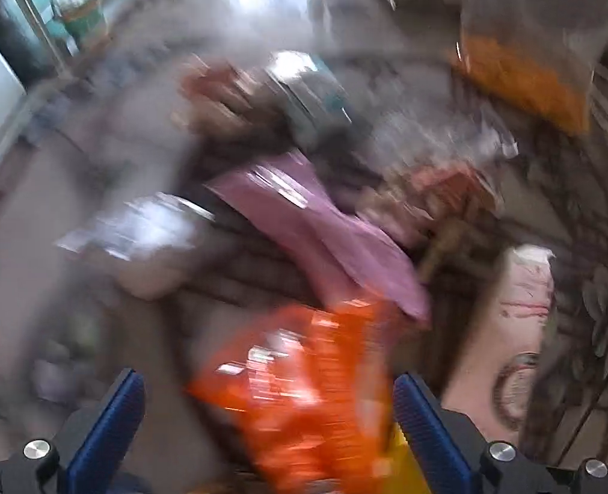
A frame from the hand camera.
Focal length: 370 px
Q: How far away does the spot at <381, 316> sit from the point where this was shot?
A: 191 millimetres.
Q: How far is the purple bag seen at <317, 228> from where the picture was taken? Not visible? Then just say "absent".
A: 212 millimetres.
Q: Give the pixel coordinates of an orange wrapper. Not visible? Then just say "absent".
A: <305, 404>
